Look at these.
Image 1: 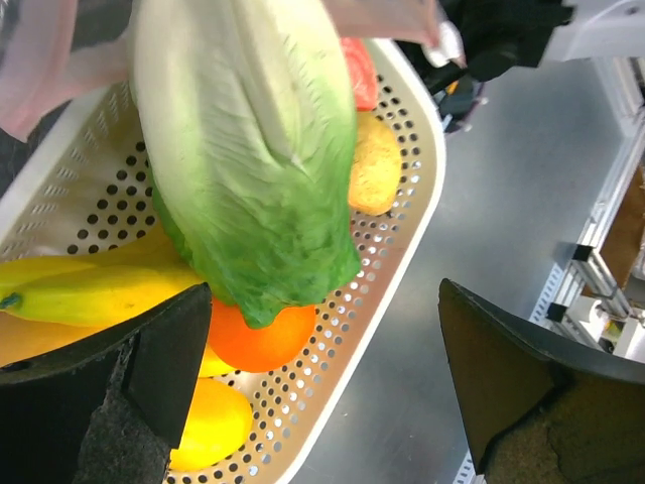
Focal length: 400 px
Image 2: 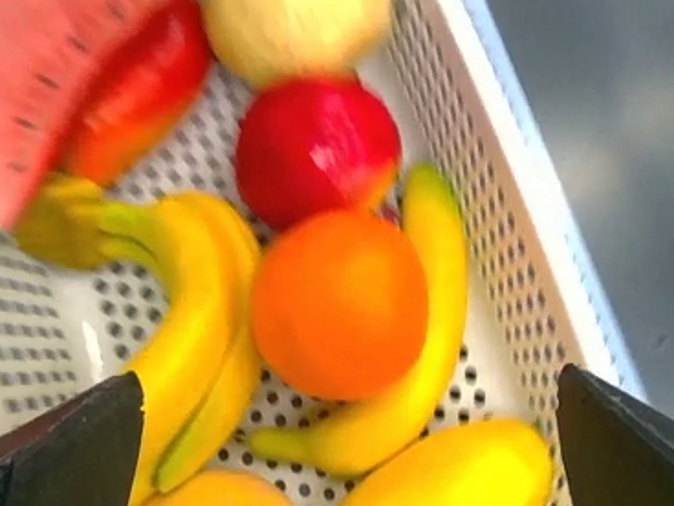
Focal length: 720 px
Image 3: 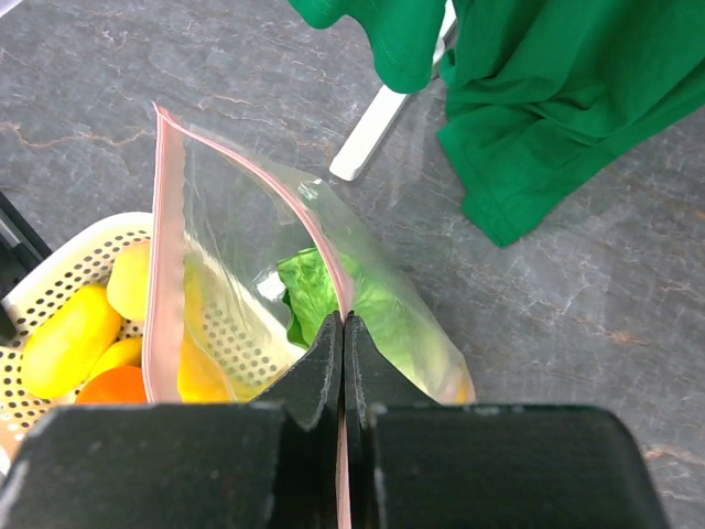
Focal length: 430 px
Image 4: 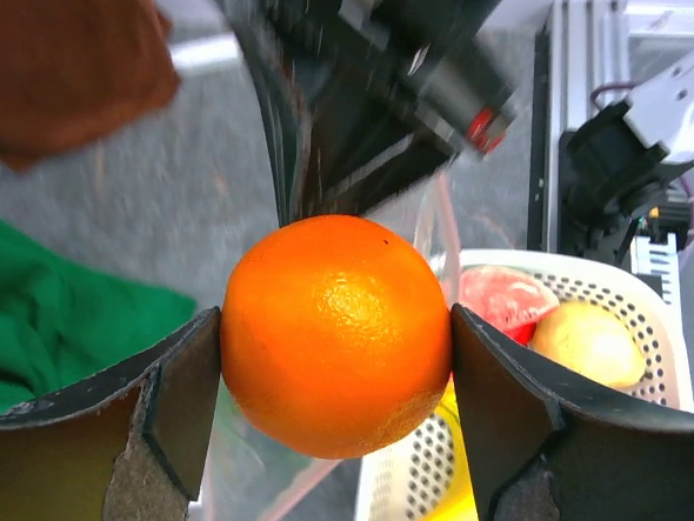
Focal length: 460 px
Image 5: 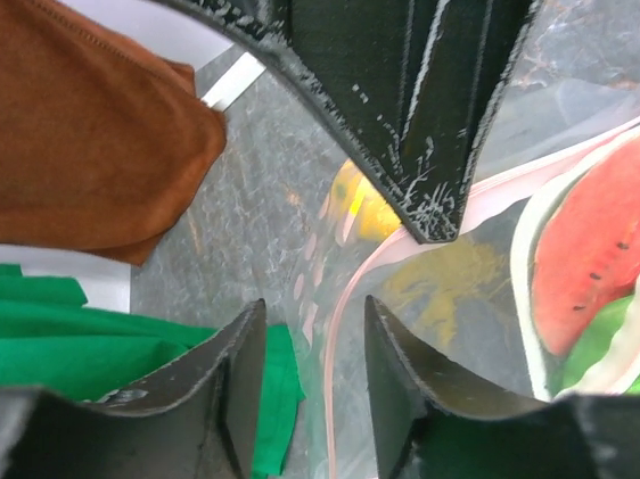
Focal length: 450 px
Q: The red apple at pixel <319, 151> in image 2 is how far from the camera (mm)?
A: 307 mm
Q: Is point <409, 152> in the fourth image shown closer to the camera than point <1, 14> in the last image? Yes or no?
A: yes
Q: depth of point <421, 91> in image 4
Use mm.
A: 125 mm
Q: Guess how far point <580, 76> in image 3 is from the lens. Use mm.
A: 421 mm
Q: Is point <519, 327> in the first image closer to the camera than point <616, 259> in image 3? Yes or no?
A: yes
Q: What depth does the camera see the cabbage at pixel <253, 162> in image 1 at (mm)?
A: 154 mm
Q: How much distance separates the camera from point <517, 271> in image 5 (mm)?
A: 272 mm
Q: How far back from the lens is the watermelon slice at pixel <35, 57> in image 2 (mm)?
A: 315 mm
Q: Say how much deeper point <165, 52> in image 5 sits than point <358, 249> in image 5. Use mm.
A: 234 mm
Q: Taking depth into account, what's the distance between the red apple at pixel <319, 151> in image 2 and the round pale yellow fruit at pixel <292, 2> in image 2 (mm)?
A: 71 mm
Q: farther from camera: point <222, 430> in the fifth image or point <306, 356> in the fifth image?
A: point <306, 356> in the fifth image
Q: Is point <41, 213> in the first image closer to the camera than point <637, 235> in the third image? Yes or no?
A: yes
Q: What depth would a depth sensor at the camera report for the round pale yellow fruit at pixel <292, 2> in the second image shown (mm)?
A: 325 mm
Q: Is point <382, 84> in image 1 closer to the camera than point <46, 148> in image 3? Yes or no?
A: yes
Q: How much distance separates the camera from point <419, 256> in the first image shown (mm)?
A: 457 mm
